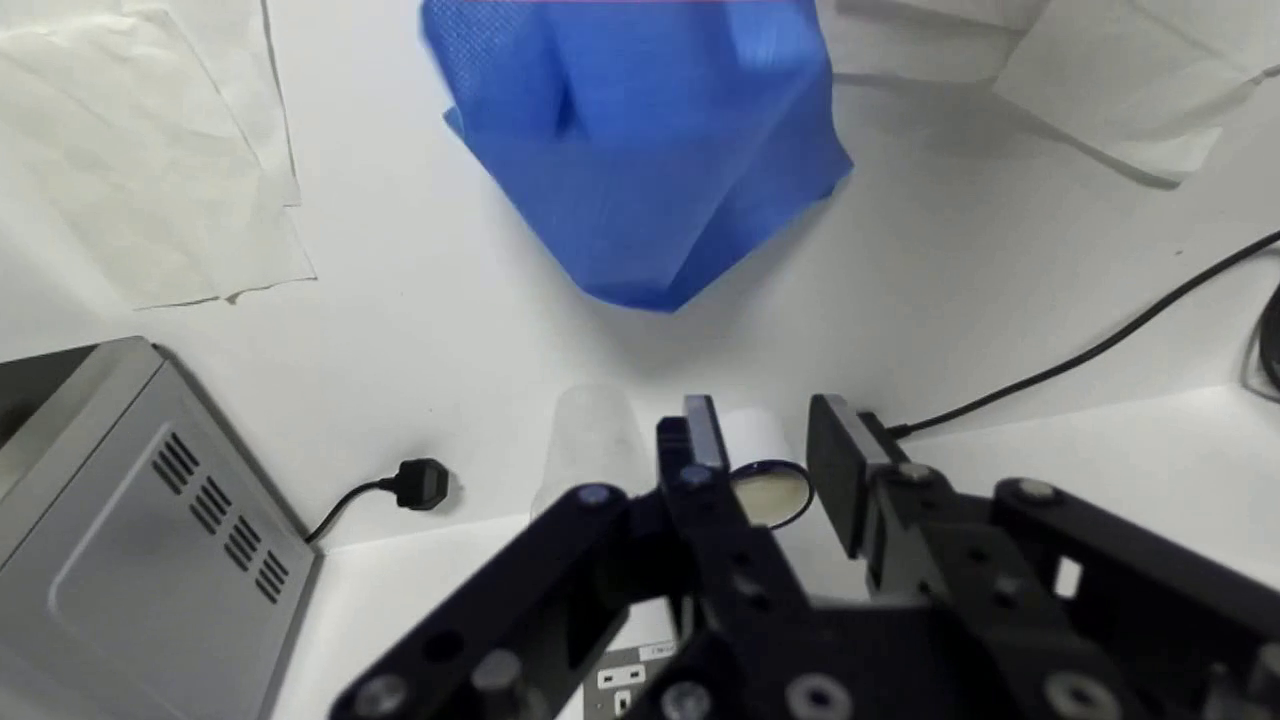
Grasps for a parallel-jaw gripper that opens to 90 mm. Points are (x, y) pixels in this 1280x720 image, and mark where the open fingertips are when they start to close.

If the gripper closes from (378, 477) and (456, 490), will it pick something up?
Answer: Yes

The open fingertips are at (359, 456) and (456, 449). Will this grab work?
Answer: No

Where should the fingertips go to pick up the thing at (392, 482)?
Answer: [[370, 483], [463, 475]]

